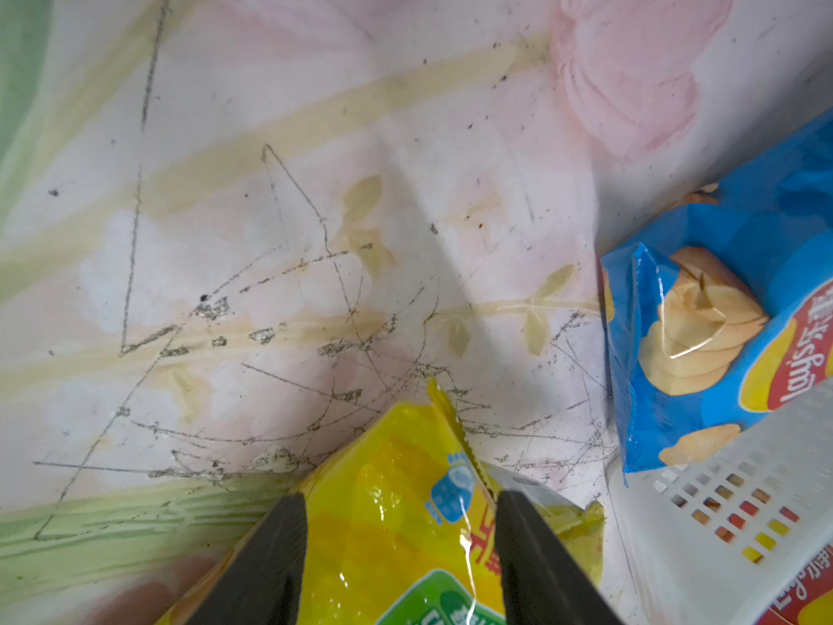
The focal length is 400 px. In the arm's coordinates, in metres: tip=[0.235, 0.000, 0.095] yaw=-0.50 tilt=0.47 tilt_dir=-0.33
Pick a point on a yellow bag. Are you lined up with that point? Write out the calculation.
Yellow bag: at (402, 561)
Where the gripper would land: (311, 350)
Error right in the picture: about 0.004 m
Error up in the picture: about -0.025 m
Picture right, in the arm's axes = (cos(yaw), sin(yaw)) = (cos(-0.50), sin(-0.50)) = (0.878, -0.479)
Picture up, in the arm's axes = (-sin(yaw), cos(yaw)) = (0.479, 0.878)
Move = error right * picture right + error up * picture up = 0.004 * (0.878, -0.479) + (-0.025) * (0.479, 0.878) = (-0.008, -0.024) m
New position = tip + move = (0.235, 0.000) + (-0.008, -0.024) = (0.227, -0.024) m
Distance to move = sqrt((-0.008)^2 + (-0.024)^2) = 0.025 m
Lined up (within 0.02 m)? 0.025 >= 0.02, so no
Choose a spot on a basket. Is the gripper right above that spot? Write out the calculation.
Basket: at (725, 524)
Where the gripper would land: (311, 350)
Error right in the picture: about 0.203 m
Error up in the picture: about -0.118 m
Picture right, in the arm's axes = (cos(yaw), sin(yaw)) = (cos(-0.50), sin(-0.50)) = (0.878, -0.479)
Picture up, in the arm's axes = (-sin(yaw), cos(yaw)) = (0.479, 0.878)
Move = error right * picture right + error up * picture up = 0.203 * (0.878, -0.479) + (-0.118) * (0.479, 0.878) = (0.122, -0.201) m
New position = tip + move = (0.235, 0.000) + (0.122, -0.201) = (0.357, -0.201) m
Distance to move = sqrt(0.122^2 + (-0.201)^2) = 0.235 m
Lined up (within 0.02 m)? 0.235 >= 0.02, so no
